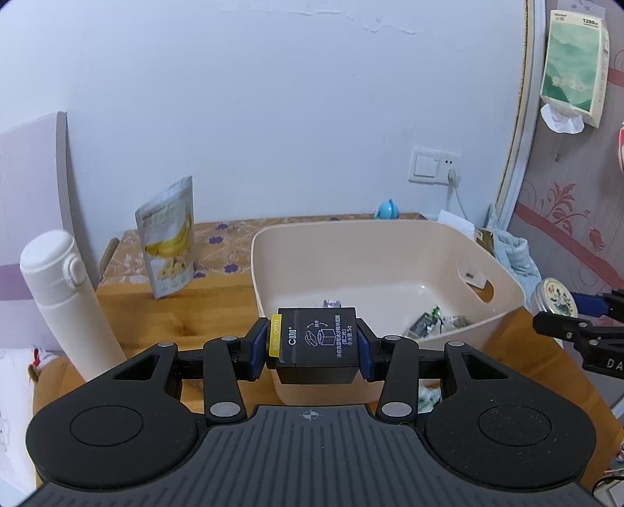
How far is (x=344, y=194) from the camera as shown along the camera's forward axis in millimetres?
666

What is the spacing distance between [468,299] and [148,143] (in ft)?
2.054

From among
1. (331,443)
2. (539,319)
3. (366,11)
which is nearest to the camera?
(331,443)

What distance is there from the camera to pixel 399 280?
44.7 cm

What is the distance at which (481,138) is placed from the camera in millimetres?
680

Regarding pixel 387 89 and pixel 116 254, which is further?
pixel 387 89

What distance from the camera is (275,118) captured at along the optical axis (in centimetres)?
53.3

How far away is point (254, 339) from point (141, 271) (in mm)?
426

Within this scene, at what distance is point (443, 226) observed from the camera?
40.4 cm

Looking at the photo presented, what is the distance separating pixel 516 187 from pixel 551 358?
636 mm

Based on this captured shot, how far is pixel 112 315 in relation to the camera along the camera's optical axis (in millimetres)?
348

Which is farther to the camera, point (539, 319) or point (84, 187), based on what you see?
point (84, 187)

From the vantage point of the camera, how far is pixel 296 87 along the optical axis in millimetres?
508

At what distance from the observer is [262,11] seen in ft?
1.318

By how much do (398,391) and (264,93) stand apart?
0.566 meters

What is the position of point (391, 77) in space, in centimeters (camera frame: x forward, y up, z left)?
(53.7, 39.2, -17.8)

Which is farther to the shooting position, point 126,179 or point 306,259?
point 126,179

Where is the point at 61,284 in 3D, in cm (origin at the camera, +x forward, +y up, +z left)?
(17.6, -2.5, 20.8)

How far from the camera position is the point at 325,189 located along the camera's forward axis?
64.6 cm

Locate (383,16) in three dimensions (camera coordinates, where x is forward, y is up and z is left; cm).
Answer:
(45.1, 51.2, -15.7)

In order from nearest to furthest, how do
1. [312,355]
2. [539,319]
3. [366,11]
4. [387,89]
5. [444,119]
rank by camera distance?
[312,355], [539,319], [366,11], [387,89], [444,119]

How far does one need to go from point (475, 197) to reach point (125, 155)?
3.091ft

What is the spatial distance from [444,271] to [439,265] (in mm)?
13
